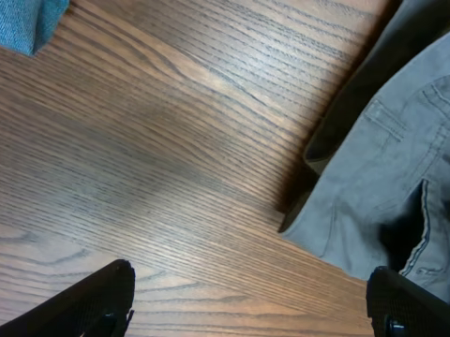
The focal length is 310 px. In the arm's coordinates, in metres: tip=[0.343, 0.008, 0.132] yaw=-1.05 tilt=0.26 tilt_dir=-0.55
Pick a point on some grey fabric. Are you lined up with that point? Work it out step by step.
Grey fabric: at (434, 164)
Where the gripper would land: (208, 154)
Gap right in the picture: about 0.177 m
Gap up in the picture: about -0.011 m
Picture right, in the arm's axes = (cos(yaw), sin(yaw)) = (cos(-1.05), sin(-1.05)) = (0.498, -0.867)
Picture up, in the arm's axes = (-sin(yaw), cos(yaw)) = (0.867, 0.498)
Move = gap right * picture right + gap up * picture up = 0.177 * (0.498, -0.867) + (-0.011) * (0.867, 0.498) = (0.079, -0.159) m
Goal = tip + move = (0.343, 0.008) + (0.079, -0.159) = (0.422, -0.151) m
Distance to move = sqrt(0.079^2 + (-0.159)^2) = 0.178 m
Lined up (within 0.02 m)? 0.178 >= 0.02, so no
